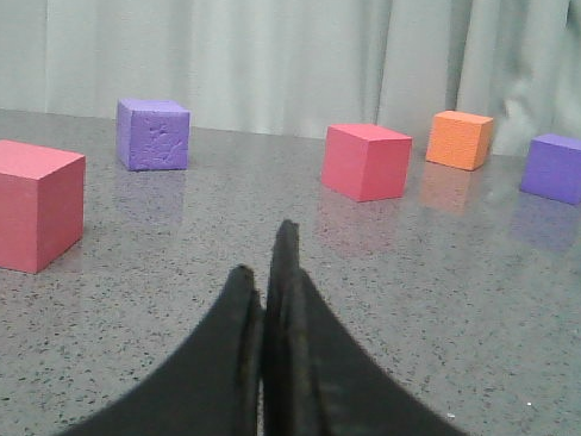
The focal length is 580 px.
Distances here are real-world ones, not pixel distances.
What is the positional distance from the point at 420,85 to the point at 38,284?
0.587 m

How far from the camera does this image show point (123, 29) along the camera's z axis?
0.722 m

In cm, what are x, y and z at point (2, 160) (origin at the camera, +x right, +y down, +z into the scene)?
(-17.5, -3.5, 35.2)

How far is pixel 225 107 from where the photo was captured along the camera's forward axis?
77.2 cm

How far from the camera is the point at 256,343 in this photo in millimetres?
104

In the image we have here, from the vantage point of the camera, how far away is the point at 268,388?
0.103m

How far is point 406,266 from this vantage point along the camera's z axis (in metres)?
0.430

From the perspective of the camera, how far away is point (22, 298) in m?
0.325

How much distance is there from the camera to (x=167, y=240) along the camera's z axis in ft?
1.380

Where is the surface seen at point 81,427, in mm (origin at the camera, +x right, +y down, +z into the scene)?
(-22, 22, 63)

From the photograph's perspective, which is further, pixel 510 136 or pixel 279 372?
pixel 510 136

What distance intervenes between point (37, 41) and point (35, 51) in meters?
0.014

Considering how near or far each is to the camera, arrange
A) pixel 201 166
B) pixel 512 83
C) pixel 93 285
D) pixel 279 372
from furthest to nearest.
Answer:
pixel 512 83, pixel 201 166, pixel 93 285, pixel 279 372

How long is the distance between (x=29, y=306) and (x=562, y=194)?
0.545m

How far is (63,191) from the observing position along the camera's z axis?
366 mm

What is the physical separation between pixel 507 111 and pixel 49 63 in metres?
0.621

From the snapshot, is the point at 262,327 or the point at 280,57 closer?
the point at 262,327

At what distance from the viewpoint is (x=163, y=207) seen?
1.574 ft

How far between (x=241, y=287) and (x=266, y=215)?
38.1 cm

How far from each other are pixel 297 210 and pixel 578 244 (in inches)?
9.65

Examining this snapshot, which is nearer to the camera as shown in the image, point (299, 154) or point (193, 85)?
point (299, 154)

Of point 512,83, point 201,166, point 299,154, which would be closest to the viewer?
point 201,166

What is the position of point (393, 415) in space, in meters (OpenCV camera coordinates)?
(0.012, 0.023, 0.071)
